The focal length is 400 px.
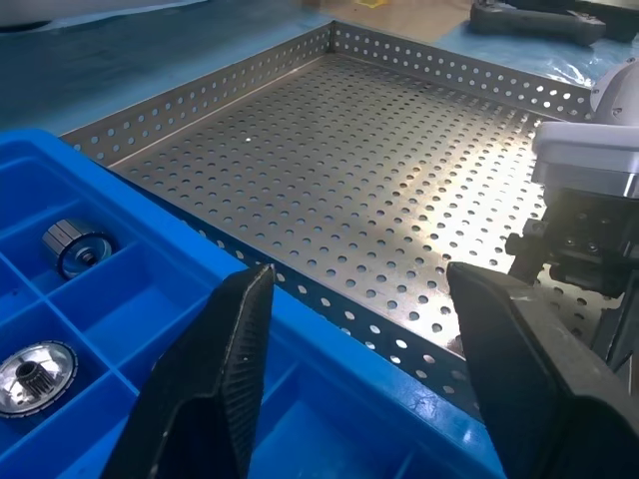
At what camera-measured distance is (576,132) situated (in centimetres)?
16.2

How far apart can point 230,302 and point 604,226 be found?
182 millimetres

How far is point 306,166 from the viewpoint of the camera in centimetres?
33.4

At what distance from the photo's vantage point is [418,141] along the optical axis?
14.95 inches

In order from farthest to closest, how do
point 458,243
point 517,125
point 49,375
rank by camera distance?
1. point 517,125
2. point 458,243
3. point 49,375

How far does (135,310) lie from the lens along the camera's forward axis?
0.684ft

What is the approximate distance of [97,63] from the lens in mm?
456

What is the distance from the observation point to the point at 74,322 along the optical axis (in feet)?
0.626

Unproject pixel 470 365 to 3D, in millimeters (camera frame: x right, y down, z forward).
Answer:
(34, 29, 90)

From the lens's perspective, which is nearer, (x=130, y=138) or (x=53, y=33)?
(x=130, y=138)

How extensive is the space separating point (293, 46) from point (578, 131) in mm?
401

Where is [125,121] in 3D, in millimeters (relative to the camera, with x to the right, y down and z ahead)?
(-165, -101, 325)

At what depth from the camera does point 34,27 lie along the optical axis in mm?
508

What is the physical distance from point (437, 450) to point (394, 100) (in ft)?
1.291

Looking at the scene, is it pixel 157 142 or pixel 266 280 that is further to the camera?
pixel 157 142

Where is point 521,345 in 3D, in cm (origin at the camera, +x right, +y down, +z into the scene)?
(3.6, 1.9, 7.0)

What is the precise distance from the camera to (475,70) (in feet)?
1.555

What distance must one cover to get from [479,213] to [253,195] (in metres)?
0.178

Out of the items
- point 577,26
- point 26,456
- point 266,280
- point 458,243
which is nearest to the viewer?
point 266,280

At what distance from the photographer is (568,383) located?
6.0cm

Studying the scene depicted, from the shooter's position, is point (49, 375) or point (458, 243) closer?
point (49, 375)

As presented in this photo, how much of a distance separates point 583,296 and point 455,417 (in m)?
0.172

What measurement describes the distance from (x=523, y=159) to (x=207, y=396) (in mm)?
393
